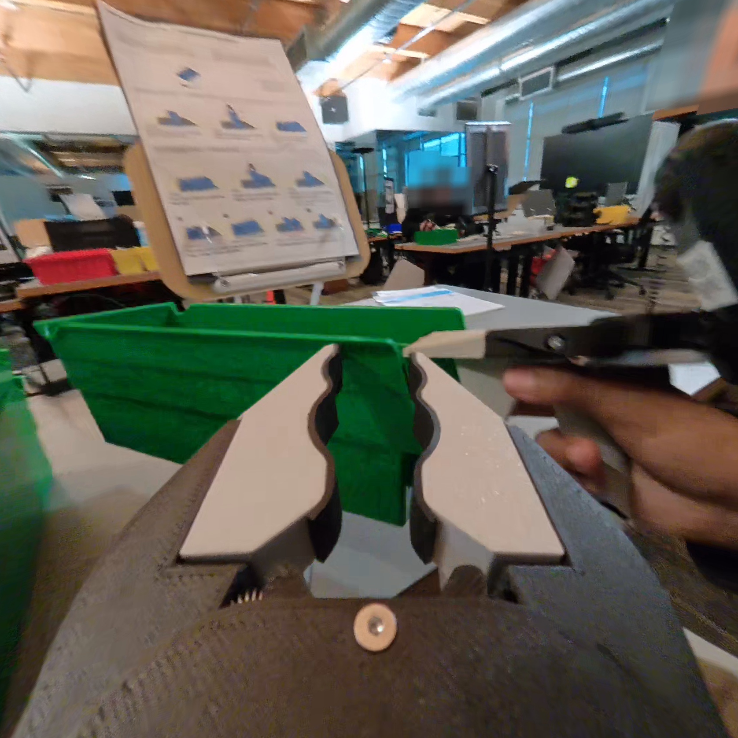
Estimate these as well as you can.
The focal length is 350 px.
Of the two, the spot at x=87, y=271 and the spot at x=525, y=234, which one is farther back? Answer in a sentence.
Of the spot at x=87, y=271 and the spot at x=525, y=234, the more distant from the viewpoint is the spot at x=525, y=234.
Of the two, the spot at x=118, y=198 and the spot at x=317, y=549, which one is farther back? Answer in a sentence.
Of the spot at x=118, y=198 and the spot at x=317, y=549, the more distant from the viewpoint is the spot at x=118, y=198.
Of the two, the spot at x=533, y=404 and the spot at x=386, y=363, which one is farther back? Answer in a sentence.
Of the spot at x=533, y=404 and the spot at x=386, y=363, the more distant from the viewpoint is the spot at x=533, y=404.
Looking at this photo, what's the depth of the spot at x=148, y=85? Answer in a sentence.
The distance from the camera to the spot at x=148, y=85 is 559 mm.
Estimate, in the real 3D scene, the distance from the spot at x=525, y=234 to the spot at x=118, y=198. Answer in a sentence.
The 3D distance between the spot at x=525, y=234 and the spot at x=118, y=198 comes to 4919 mm.
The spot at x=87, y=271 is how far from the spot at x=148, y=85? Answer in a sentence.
A string stretched from the spot at x=148, y=85 to the spot at x=87, y=271 would measure 1342 mm.
